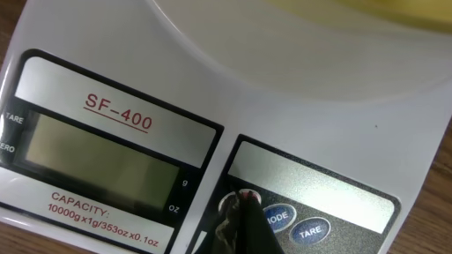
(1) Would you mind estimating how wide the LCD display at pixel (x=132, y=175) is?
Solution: The LCD display at pixel (x=132, y=175): about 0.017 meters.
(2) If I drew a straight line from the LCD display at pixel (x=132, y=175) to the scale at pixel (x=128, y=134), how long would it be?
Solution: roughly 0.015 meters
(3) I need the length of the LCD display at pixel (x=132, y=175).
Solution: Approximately 0.049 meters.
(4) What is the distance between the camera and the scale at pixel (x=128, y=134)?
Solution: Close to 0.097 meters.
